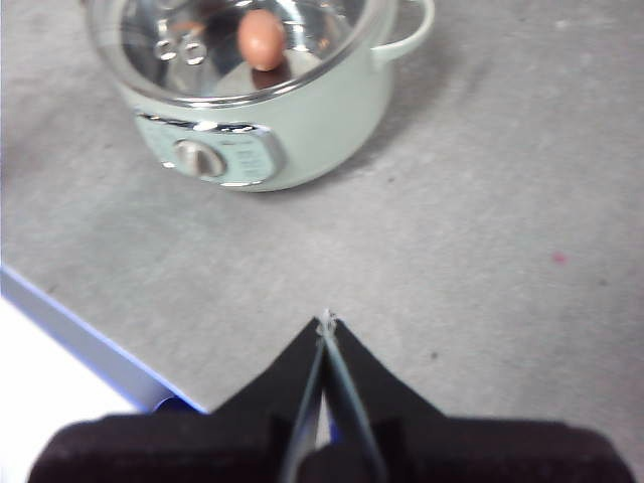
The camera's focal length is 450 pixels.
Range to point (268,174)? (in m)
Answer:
0.368 m.
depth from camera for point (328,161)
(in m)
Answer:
0.396 m.
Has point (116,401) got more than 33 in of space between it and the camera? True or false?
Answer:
False.
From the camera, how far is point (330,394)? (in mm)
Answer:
113 mm.
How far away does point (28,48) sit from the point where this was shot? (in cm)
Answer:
55.8 cm.
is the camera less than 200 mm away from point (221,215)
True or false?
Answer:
False.
